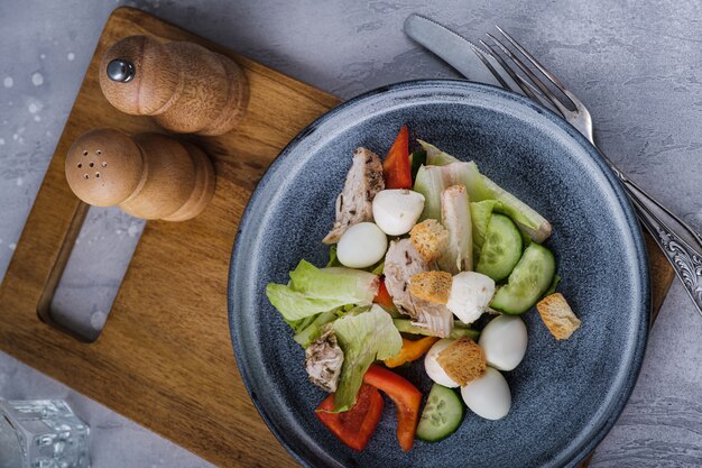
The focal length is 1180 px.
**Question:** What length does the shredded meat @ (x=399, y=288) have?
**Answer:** Approx. 59 mm

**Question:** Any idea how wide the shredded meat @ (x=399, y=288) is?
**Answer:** Approx. 28 mm

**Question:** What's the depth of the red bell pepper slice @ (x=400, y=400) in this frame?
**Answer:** Approx. 660 mm

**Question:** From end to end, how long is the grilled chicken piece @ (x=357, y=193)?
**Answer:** Approx. 55 mm

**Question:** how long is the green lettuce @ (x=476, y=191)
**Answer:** Approx. 79 mm

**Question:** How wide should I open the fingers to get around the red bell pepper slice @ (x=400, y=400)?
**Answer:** Approx. 16 mm

